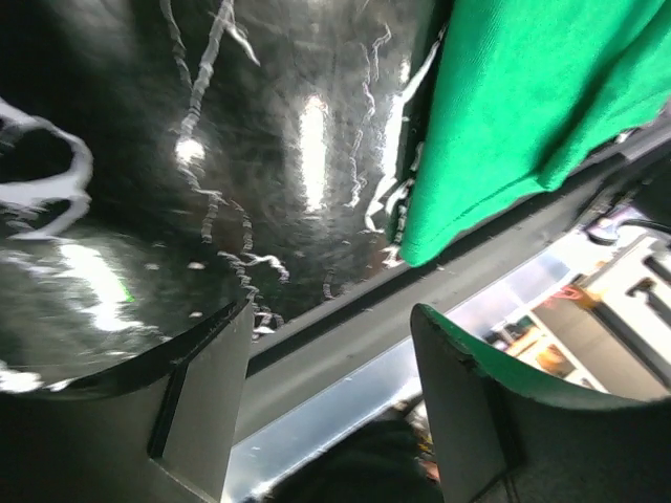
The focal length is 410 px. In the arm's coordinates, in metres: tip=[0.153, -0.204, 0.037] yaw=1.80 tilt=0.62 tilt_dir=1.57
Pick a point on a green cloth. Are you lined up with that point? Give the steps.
Green cloth: at (543, 79)
Where the gripper would land if lowered vertically: (292, 254)
Gap right in the image: about 0.116 m
Gap up in the image: about 0.039 m
Image right, in the arm's axes = (cos(yaw), sin(yaw)) = (cos(1.80), sin(1.80)) = (-0.227, 0.974)
Image up, in the arm's axes = (-sin(yaw), cos(yaw)) = (-0.974, -0.227)
Move = gap right * image right + gap up * image up = 0.116 * (-0.227, 0.974) + 0.039 * (-0.974, -0.227) = (-0.064, 0.104) m
Target = tip + move = (0.153, -0.204) + (-0.064, 0.104) = (0.089, -0.100) m
Distance to move = sqrt((-0.064)^2 + 0.104^2) = 0.122 m
Lined up (within 0.02 m)? 0.122 >= 0.02, so no
